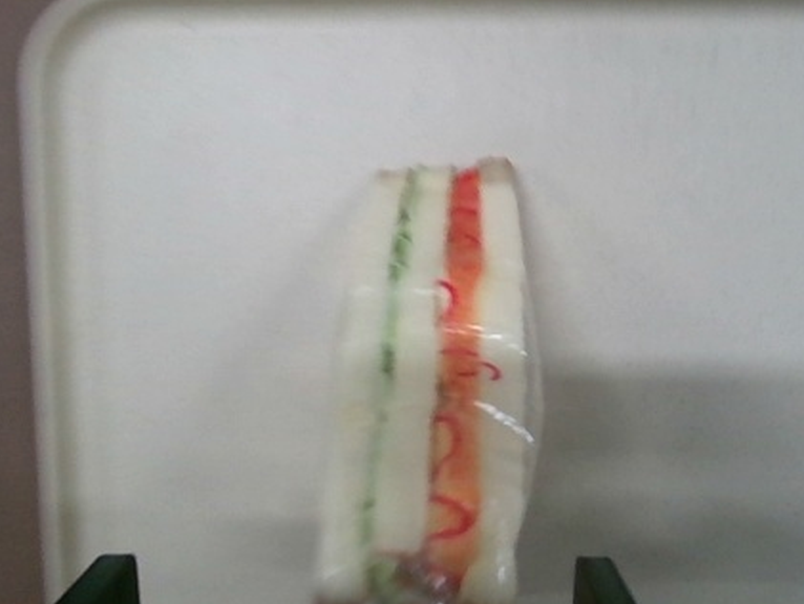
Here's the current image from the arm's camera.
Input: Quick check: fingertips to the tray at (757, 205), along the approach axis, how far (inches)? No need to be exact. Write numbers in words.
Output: Four inches
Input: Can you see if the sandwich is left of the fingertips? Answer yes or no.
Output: No
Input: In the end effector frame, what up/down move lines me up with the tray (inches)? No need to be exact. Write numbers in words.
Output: Up: three inches
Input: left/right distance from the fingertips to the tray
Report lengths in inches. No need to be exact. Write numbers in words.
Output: Right: five inches
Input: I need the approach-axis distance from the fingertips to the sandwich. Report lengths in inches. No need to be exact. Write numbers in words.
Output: One inch
